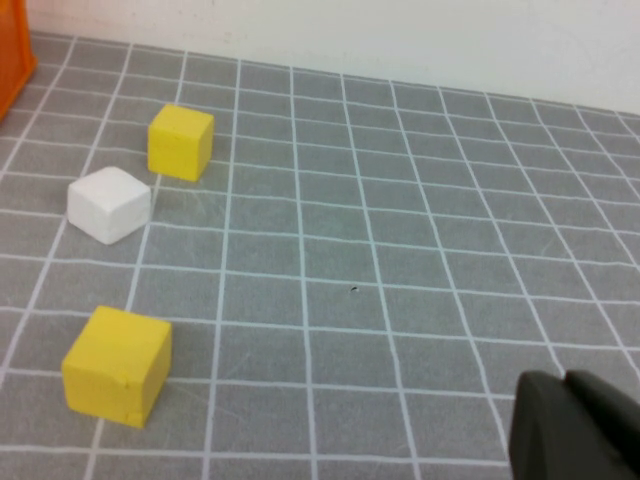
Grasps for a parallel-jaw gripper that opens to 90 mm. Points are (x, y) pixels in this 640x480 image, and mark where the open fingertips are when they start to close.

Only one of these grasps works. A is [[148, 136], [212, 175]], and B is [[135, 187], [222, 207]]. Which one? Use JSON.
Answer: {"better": "A", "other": "misses"}

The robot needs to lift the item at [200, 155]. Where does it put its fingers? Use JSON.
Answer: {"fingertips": [[141, 145], [221, 163]]}

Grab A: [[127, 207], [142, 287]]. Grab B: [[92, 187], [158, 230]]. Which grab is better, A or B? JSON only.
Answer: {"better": "B", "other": "finger_hits_object"}

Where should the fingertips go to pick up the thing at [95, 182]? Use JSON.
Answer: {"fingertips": [[59, 191], [167, 240]]}

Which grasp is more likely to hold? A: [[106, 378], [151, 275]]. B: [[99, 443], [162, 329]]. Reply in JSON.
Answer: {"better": "B", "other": "finger_hits_object"}

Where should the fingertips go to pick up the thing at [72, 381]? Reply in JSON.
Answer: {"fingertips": [[59, 363], [182, 392]]}

